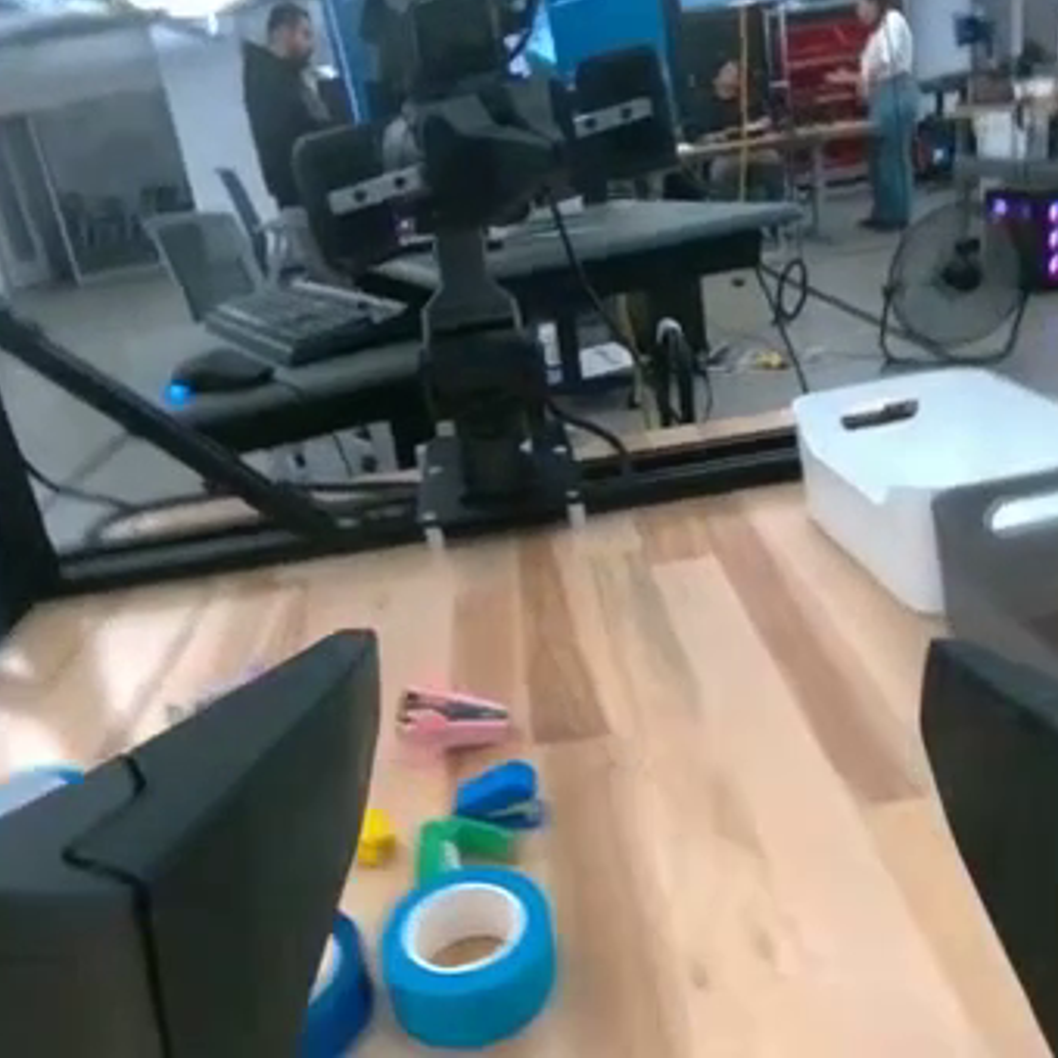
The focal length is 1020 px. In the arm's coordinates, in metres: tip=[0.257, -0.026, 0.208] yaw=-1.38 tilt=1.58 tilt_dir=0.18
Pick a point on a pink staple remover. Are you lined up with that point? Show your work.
Pink staple remover: at (449, 720)
Where the gripper would land if lowered vertically: below the picture
Offset right in the picture ≈ -0.096 m
Offset up in the picture ≈ 0.339 m
Picture right, in the arm's axes = (cos(yaw), sin(yaw)) = (cos(-1.38), sin(-1.38)) = (0.190, -0.982)
Picture up, in the arm's axes = (-sin(yaw), cos(yaw)) = (0.982, 0.190)
Move = offset right * picture right + offset up * picture up = -0.096 * (0.190, -0.982) + 0.339 * (0.982, 0.190) = (0.315, 0.159) m
Target = tip + move = (0.257, -0.026) + (0.315, 0.159) = (0.572, 0.133) m
Length of the move = sqrt(0.315^2 + 0.159^2) = 0.353 m
Lined up (within 0.02 m)? 0.353 >= 0.02, so no
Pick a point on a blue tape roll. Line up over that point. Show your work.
Blue tape roll: at (465, 1006)
Where the gripper would land if lowered vertically: below the picture
Offset right in the picture ≈ -0.074 m
Offset up in the picture ≈ 0.161 m
Picture right, in the arm's axes = (cos(yaw), sin(yaw)) = (cos(-1.38), sin(-1.38)) = (0.190, -0.982)
Picture up, in the arm's axes = (-sin(yaw), cos(yaw)) = (0.982, 0.190)
Move = offset right * picture right + offset up * picture up = -0.074 * (0.190, -0.982) + 0.161 * (0.982, 0.190) = (0.144, 0.103) m
Target = tip + move = (0.257, -0.026) + (0.144, 0.103) = (0.401, 0.077) m
Length of the move = sqrt(0.144^2 + 0.103^2) = 0.177 m
Lined up before moving (within 0.02 m)? 0.177 >= 0.02, so no
